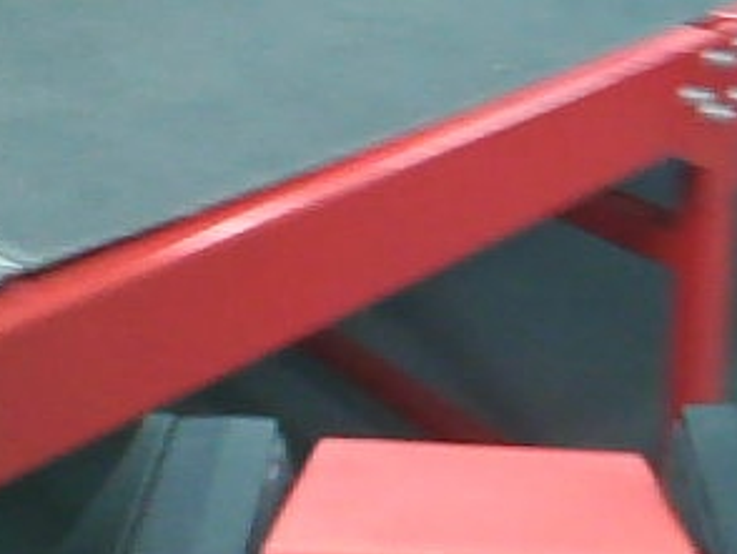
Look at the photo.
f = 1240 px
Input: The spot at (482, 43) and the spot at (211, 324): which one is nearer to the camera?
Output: the spot at (211, 324)
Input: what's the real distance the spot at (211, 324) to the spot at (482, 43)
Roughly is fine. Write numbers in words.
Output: three hundred fifty-six millimetres
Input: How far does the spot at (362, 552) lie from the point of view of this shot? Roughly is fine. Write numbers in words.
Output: ninety-eight millimetres
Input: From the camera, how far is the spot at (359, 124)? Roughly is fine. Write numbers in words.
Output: eight hundred sixty-eight millimetres
